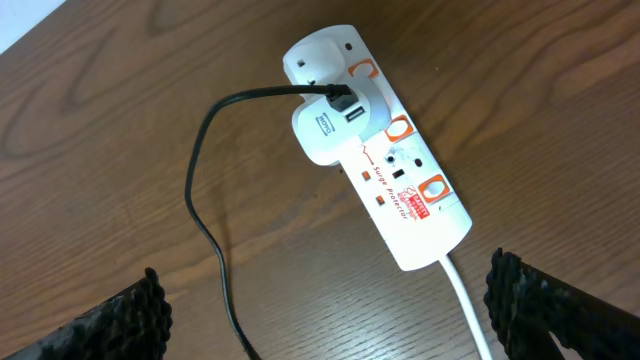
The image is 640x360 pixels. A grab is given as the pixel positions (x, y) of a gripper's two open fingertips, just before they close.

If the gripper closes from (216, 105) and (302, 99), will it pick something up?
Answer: No

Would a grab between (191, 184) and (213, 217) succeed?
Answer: No

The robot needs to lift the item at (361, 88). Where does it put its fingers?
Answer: [[249, 79], [283, 125]]

